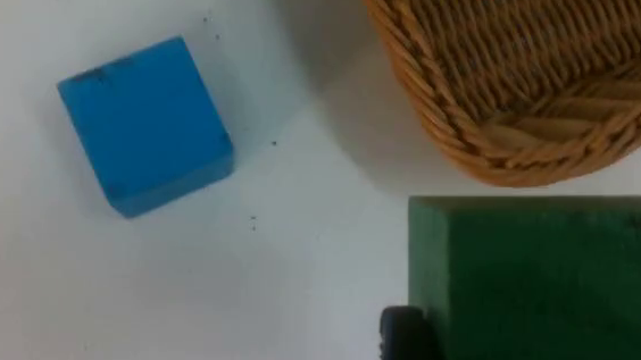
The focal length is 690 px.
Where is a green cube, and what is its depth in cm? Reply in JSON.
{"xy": [534, 300], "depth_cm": 9.5}
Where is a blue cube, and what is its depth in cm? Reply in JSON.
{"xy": [146, 126], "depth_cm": 25.7}
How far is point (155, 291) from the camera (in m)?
0.295
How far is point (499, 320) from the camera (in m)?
0.096
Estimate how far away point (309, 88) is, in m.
0.317
